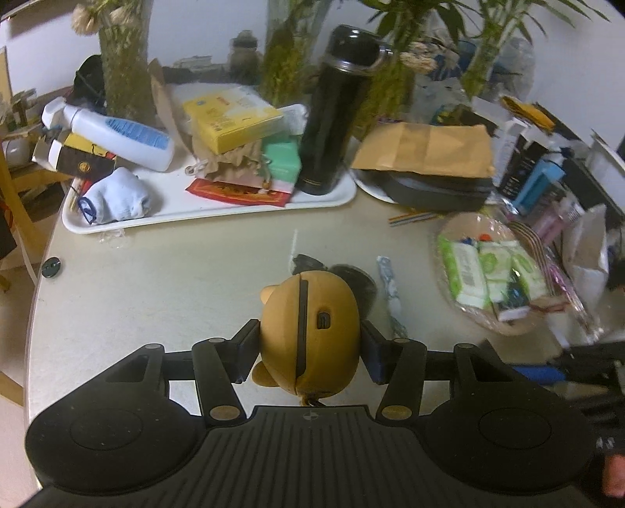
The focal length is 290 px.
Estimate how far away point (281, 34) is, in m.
0.323
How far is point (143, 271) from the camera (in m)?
0.286
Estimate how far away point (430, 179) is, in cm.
37.7
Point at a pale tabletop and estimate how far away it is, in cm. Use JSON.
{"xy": [156, 289], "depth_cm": 27.7}
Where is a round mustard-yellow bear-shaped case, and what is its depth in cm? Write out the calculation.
Position in the image: (313, 332)
Edge pixels: (260, 331), (359, 342)
Apparent span = sqrt((359 - 260)^2 + (342 - 331)^2) = 100 px
True span: about 4.7 cm
Depth = focal length * true span / apparent span = 290 * 4.7 / 100 = 13.6 cm
